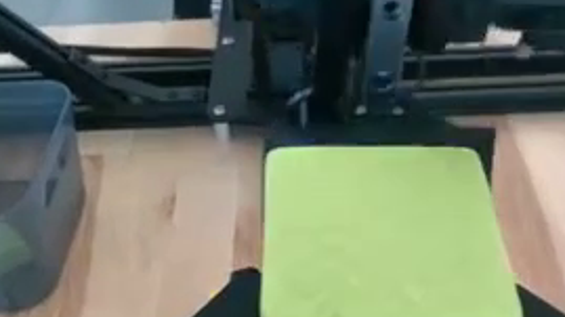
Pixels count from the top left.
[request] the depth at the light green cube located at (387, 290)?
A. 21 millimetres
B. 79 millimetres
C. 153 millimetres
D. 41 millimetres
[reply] B
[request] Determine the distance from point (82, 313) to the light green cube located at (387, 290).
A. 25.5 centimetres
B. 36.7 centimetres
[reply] B
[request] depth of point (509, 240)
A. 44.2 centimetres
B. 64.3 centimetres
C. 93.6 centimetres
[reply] A
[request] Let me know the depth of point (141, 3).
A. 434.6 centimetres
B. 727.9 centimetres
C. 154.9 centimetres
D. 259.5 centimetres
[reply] D
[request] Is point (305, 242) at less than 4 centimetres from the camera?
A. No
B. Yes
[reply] A
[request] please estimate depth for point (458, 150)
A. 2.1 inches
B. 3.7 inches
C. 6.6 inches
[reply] B
